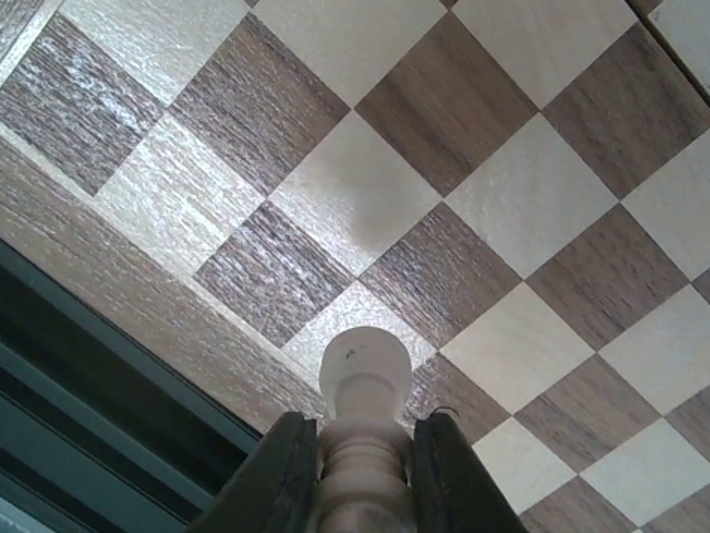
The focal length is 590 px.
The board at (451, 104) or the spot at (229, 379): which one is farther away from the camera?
the spot at (229, 379)
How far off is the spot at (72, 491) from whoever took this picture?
21.8 centimetres
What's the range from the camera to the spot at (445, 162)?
13.7 centimetres
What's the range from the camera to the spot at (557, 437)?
17.1 centimetres
